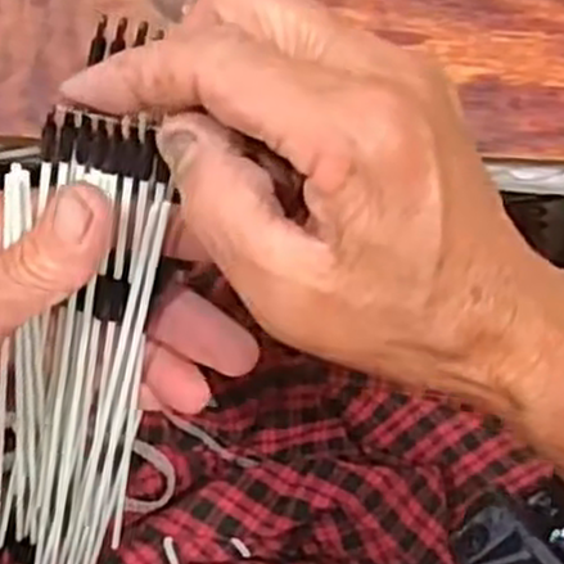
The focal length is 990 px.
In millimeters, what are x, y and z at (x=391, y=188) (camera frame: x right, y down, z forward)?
(27, -23, 243)

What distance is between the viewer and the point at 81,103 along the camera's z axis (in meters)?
0.269

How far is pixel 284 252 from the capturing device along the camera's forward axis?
0.252 meters

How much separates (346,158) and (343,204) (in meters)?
0.012

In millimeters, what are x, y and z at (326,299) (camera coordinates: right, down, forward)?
(11, 4, 251)

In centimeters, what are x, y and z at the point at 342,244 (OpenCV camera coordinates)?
(1.5, -0.9, 24.9)

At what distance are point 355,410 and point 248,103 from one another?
0.345 m

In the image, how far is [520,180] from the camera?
408 millimetres

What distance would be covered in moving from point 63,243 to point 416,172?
0.106m

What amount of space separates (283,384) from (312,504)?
71mm

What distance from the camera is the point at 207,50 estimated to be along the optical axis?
24.8cm

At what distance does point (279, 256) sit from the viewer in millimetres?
251

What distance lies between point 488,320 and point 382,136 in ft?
0.191

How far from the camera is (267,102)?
0.799 feet

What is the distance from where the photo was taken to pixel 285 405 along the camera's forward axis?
51.9 cm

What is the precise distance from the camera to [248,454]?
0.524m

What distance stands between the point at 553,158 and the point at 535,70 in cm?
3.5

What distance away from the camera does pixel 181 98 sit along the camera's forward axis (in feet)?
0.832
